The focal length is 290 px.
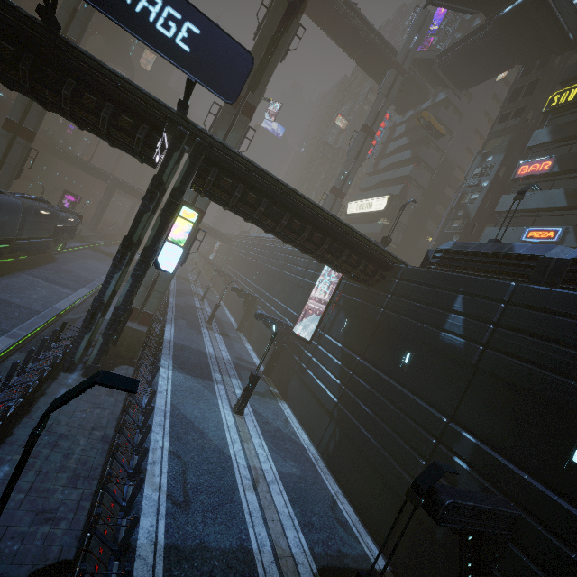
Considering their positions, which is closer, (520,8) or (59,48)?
(59,48)

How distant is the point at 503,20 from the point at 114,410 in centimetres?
4235

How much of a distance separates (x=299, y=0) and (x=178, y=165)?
1441 centimetres

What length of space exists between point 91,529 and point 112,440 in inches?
162

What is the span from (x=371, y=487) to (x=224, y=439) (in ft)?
23.1

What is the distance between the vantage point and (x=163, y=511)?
8836 millimetres

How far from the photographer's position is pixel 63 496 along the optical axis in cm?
790

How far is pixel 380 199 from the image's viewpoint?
4206 centimetres

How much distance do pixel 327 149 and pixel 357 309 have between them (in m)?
60.2

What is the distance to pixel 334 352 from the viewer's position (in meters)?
18.9

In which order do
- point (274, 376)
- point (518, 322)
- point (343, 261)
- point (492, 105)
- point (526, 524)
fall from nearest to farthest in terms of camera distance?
1. point (526, 524)
2. point (518, 322)
3. point (343, 261)
4. point (274, 376)
5. point (492, 105)

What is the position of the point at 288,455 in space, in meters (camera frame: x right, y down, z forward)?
(-0.02, 8.65, 14.91)

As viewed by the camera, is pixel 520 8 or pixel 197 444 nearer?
pixel 197 444

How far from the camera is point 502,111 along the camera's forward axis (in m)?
29.8

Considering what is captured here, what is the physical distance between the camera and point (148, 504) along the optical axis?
8828mm

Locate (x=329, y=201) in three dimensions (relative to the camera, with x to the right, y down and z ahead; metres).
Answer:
(5.36, -11.37, 37.69)

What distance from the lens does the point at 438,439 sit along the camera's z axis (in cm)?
1145

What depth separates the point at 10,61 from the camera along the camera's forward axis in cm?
1035

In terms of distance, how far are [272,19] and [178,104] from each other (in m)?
17.4

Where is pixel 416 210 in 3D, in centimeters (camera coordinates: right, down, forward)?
(1861, -1129, 4178)

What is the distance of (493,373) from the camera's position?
1060 cm

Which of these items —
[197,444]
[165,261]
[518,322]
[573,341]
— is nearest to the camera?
[573,341]

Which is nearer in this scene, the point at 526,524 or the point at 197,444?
the point at 526,524
